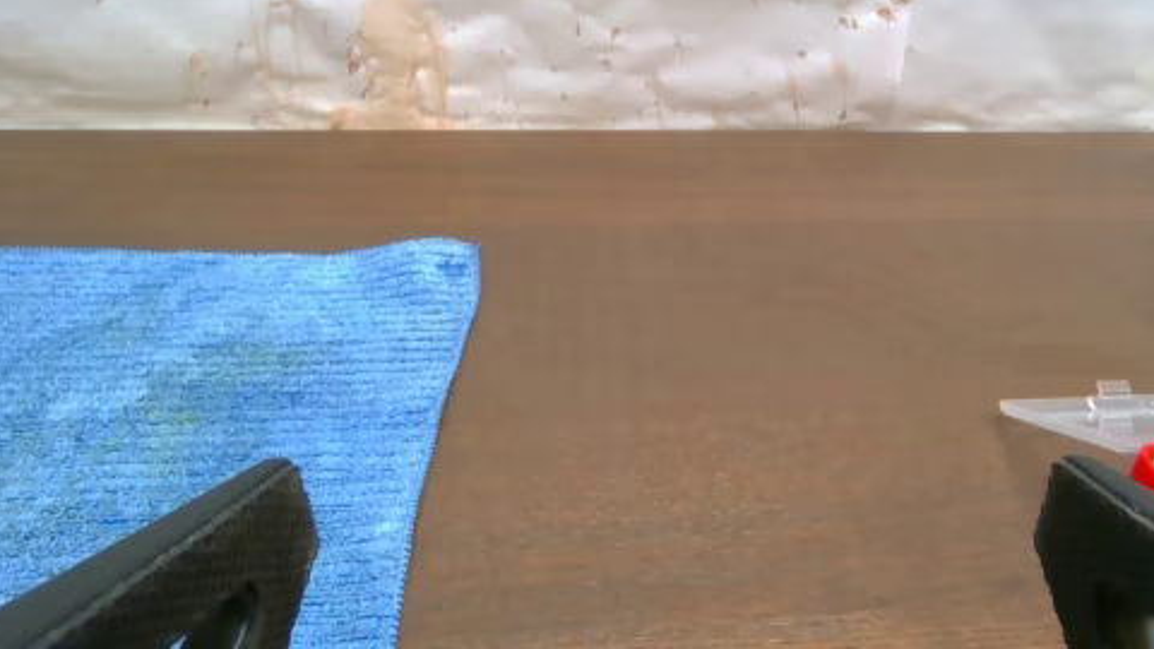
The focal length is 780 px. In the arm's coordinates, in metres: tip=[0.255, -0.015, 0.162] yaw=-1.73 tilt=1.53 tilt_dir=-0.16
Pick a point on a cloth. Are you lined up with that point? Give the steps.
Cloth: pixel (121, 373)
Spot straight below the gripper: below the picture
Error right in the picture ≈ -0.249 m
Error up in the picture ≈ 0.191 m
Picture right, in the arm's axes = (cos(yaw), sin(yaw)) = (cos(-1.73), sin(-1.73)) = (-0.159, -0.987)
Picture up, in the arm's axes = (-sin(yaw), cos(yaw)) = (0.987, -0.159)
Move = error right × picture right + error up × picture up = -0.249 × (-0.159, -0.987) + 0.191 × (0.987, -0.159) = (0.228, 0.215) m
Target = tip + move = (0.255, -0.015) + (0.228, 0.215) = (0.483, 0.200) m
Distance to move = √(0.228² + 0.215²) = 0.313 m
Lined up (within 0.02 m)? 0.313 ≥ 0.02, so no
